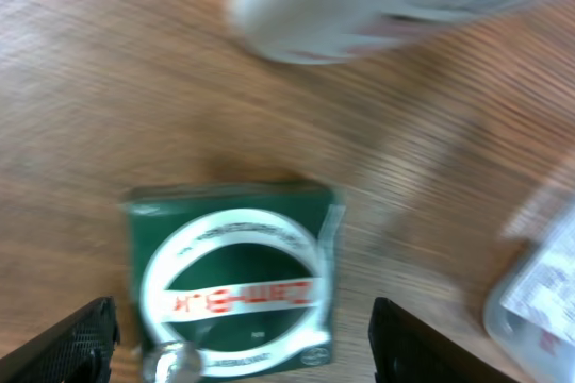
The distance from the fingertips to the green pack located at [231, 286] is 0.01 m.
